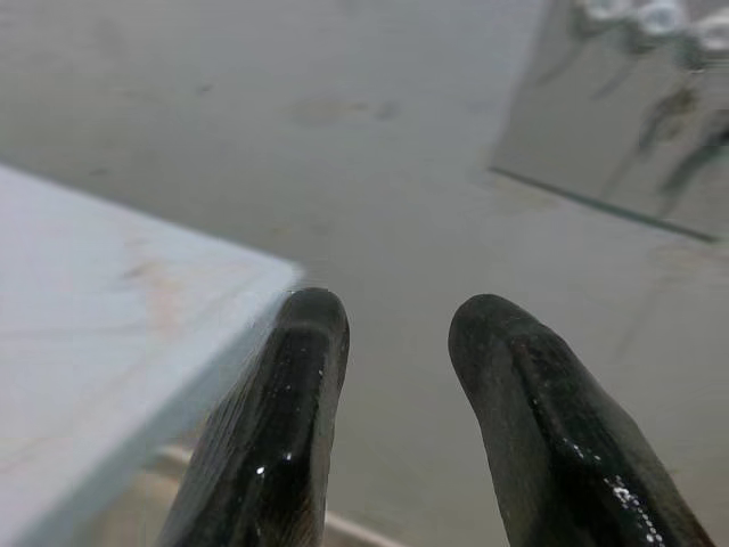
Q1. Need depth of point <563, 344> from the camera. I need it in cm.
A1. Maybe 7.7 centimetres.

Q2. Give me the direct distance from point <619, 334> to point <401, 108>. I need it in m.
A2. ~0.415 metres

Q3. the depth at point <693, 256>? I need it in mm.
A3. Maybe 556 millimetres.

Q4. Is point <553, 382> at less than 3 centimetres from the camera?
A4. No.

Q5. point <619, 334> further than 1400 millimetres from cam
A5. No.

